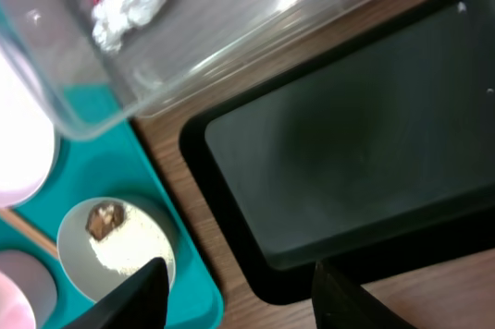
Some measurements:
Question: Which vertical edge of the picture, left or right, is furthest from the teal tray at <103, 169>?
Answer: right

Question: Looking at this photo directly, which side of the picture is the black tray at <480, 218> on, left or right?
Answer: right

